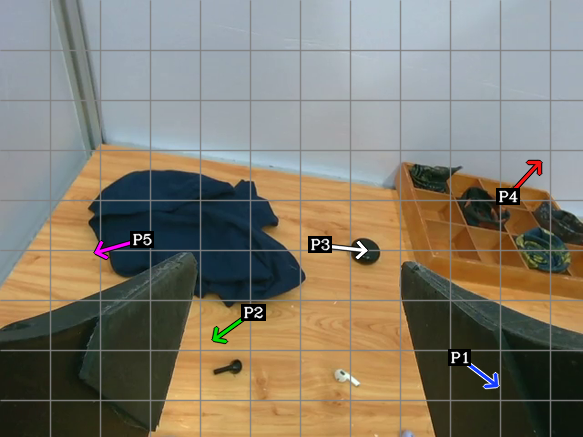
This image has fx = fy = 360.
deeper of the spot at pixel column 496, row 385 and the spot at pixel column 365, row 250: spot at pixel column 365, row 250
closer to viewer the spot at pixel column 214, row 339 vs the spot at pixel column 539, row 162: spot at pixel column 214, row 339
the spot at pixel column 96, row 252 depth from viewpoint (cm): 48.8
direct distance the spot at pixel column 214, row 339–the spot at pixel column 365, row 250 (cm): 27.1
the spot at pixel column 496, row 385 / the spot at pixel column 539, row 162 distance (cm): 84.7
